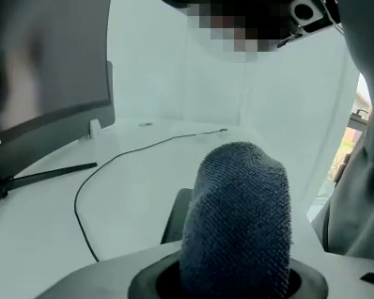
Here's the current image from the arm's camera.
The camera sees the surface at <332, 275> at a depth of 2.4 inches.
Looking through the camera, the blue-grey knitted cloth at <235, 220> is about 2.2 inches away.
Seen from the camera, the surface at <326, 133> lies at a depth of 20.4 inches.
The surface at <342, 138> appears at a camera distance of 19.4 inches.
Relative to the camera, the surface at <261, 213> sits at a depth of 2.1 inches.
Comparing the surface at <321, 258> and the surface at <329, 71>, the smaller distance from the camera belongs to the surface at <321, 258>.
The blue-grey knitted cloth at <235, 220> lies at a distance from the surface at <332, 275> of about 6.2 inches.
